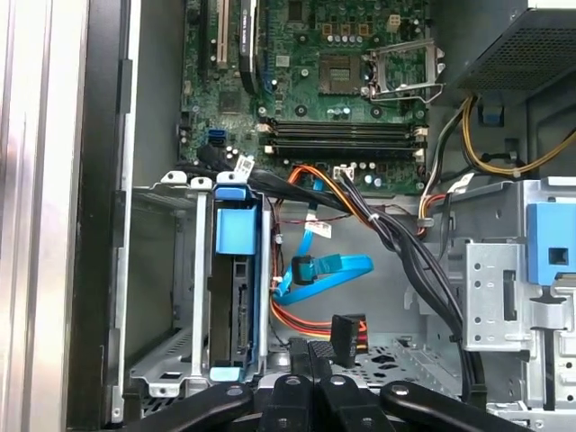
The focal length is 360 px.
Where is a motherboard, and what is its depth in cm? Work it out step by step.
Pixel: (286, 85)
Opposite edges: (182, 94), (425, 98)
Apparent size = sqrt((425 - 182)^2 + (98 - 94)^2) = 243 px
Real size: about 23.6 cm
Distance = focal length * real size / apparent size = 360 * 23.6 / 243 = 35.0 cm
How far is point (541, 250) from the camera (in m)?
0.193
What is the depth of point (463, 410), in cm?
9.9
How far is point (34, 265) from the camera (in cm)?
36.8
